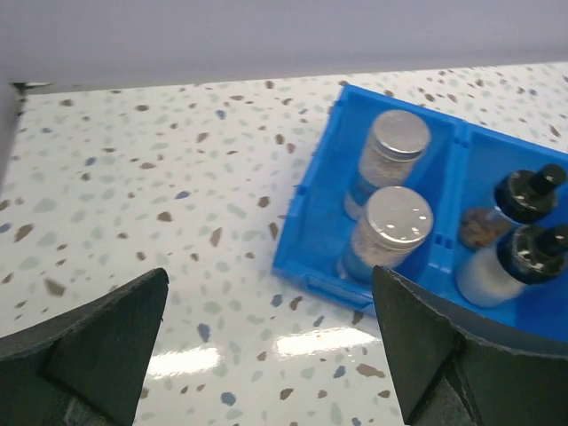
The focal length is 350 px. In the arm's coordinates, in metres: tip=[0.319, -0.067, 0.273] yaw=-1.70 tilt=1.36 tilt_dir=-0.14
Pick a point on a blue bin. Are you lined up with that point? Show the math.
Blue bin: pixel (316, 231)
Going straight down, the gripper lands at: (268, 357)
Error right in the picture ≈ 0.058 m
Error up in the picture ≈ 0.152 m
Picture right, in the arm's axes = (cos(yaw), sin(yaw)) = (cos(-1.70), sin(-1.70)) = (-0.129, -0.992)
Picture up, in the arm's axes = (-sin(yaw), cos(yaw)) = (0.992, -0.129)
Move = error right * picture right + error up * picture up = 0.058 * (-0.129, -0.992) + 0.152 * (0.992, -0.129) = (0.143, -0.077) m
Target = tip + move = (0.319, -0.067) + (0.143, -0.077) = (0.462, -0.144) m
Length of the move = sqrt(0.143^2 + (-0.077)^2) = 0.162 m
Lined up (within 0.02 m)? 0.162 >= 0.02, so no
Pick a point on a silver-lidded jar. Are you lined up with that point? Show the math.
Silver-lidded jar: pixel (399, 137)
Going straight down, the gripper lands at: (268, 357)
Error right in the picture ≈ 0.123 m
Error up in the picture ≈ 0.180 m
Picture right, in the arm's axes = (cos(yaw), sin(yaw)) = (cos(-1.70), sin(-1.70)) = (-0.129, -0.992)
Picture up, in the arm's axes = (-sin(yaw), cos(yaw)) = (0.992, -0.129)
Move = error right * picture right + error up * picture up = 0.123 * (-0.129, -0.992) + 0.180 * (0.992, -0.129) = (0.163, -0.145) m
Target = tip + move = (0.319, -0.067) + (0.163, -0.145) = (0.482, -0.212) m
Length of the move = sqrt(0.163^2 + (-0.145)^2) = 0.218 m
Lined up (within 0.02 m)? 0.218 >= 0.02, so no
